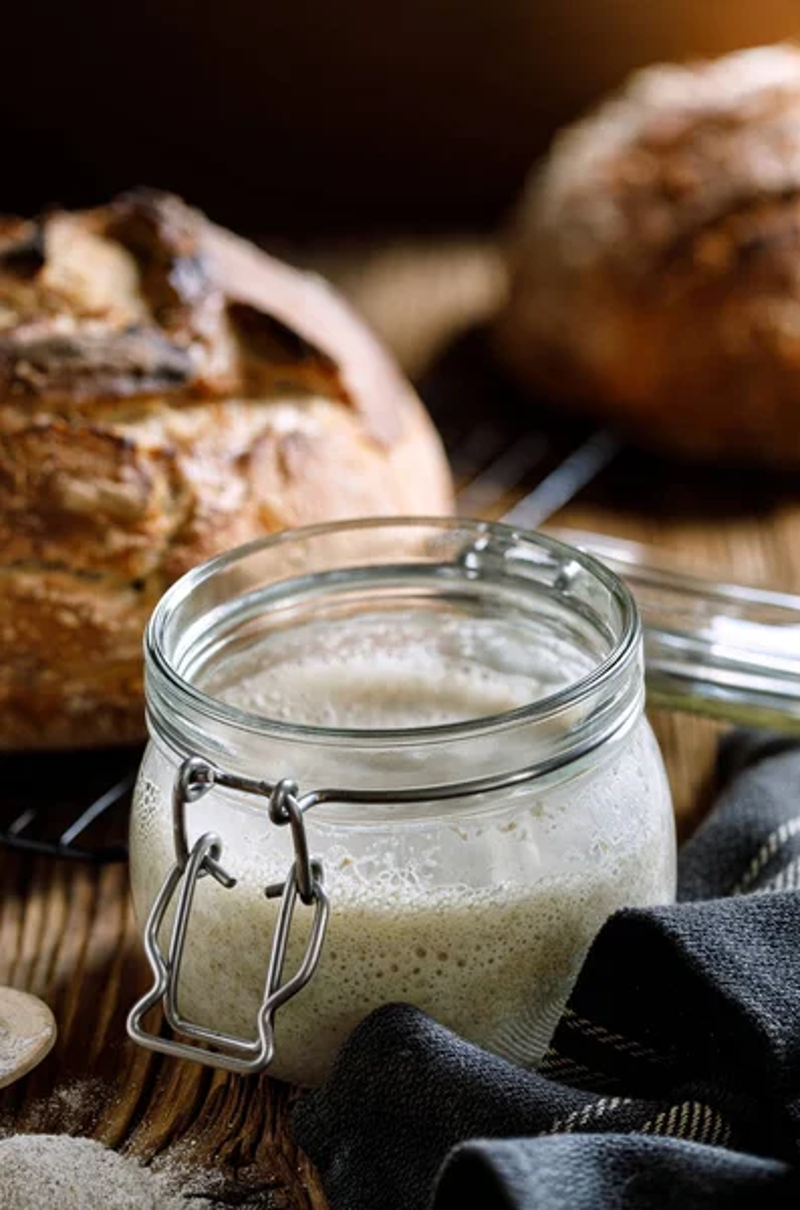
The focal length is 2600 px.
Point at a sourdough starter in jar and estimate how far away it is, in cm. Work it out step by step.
Location: (416, 872)
Endpoints: (138, 904), (665, 795)
Apparent span = √((665 − 138)² + (904 − 795)²) = 538 px
True span ≈ 10.9 cm
Depth = focal length × true span / apparent span = 2600 × 10.9 / 538 = 52.7 cm
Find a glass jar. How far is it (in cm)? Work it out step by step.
Location: (416, 805)
Endpoints: (154, 1047), (593, 559)
Apparent span = √((593 − 154)² + (1047 − 559)²) = 656 px
True span ≈ 13.3 cm
Depth = focal length × true span / apparent span = 2600 × 13.3 / 656 = 52.7 cm
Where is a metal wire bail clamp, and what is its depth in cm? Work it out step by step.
Location: (184, 890)
Endpoints: (208, 1063), (244, 777)
Apparent span = √((244 − 208)² + (1063 − 777)²) = 288 px
True span ≈ 5.5 cm
Depth = focal length × true span / apparent span = 2600 × 5.5 / 288 = 49.7 cm
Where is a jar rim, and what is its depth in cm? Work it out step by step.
Location: (395, 735)
Endpoints: (146, 650), (637, 626)
Apparent span = √((637 − 146)² + (650 − 626)²) = 492 px
True span ≈ 9.9 cm
Depth = focal length × true span / apparent span = 2600 × 9.9 / 492 = 52.3 cm
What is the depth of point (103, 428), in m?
0.68
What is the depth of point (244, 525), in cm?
68.5
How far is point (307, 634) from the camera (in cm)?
59.6
